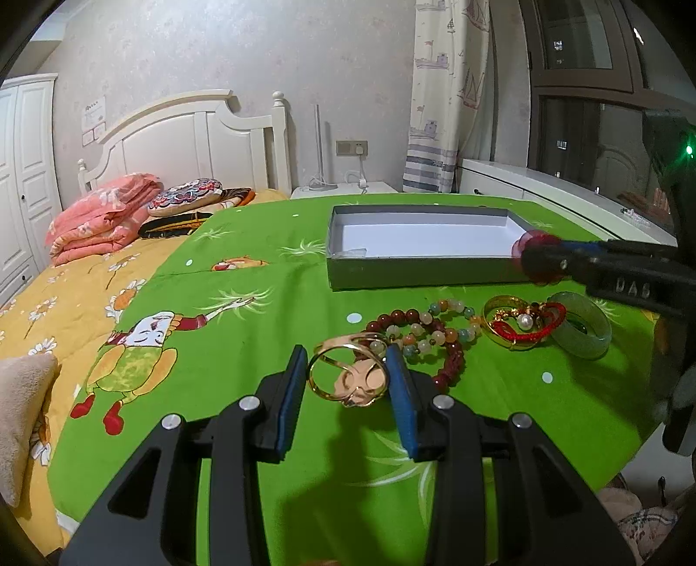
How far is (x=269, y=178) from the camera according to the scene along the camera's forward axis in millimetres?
1353

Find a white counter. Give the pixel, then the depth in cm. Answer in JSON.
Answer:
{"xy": [565, 209], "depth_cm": 46.8}

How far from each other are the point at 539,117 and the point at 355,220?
115.1 cm

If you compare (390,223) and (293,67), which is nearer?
(390,223)

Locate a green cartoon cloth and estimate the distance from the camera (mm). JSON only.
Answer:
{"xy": [244, 348], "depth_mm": 188}

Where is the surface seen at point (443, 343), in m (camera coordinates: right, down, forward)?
(0.067, 0.040, 0.178)

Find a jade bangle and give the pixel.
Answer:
(581,333)

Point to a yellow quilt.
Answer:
(57, 304)

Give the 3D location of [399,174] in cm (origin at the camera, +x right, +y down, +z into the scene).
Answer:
(30.2, -64.6, 144.3)

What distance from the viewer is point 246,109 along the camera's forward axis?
1143mm

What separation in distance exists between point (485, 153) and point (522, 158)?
22.7 cm

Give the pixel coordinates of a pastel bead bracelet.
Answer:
[448, 307]

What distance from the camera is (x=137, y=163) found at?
1.129 m

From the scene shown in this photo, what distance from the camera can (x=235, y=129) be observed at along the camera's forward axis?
1.164 metres

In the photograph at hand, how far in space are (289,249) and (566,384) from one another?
0.322m

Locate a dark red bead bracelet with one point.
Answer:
[452,356]

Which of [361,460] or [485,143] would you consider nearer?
[361,460]

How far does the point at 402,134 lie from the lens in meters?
1.315

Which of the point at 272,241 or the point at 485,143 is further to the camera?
the point at 485,143

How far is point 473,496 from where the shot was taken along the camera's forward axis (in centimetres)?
3.9

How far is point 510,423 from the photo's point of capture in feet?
0.197

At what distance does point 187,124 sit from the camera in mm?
1089

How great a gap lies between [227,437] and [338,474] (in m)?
0.083
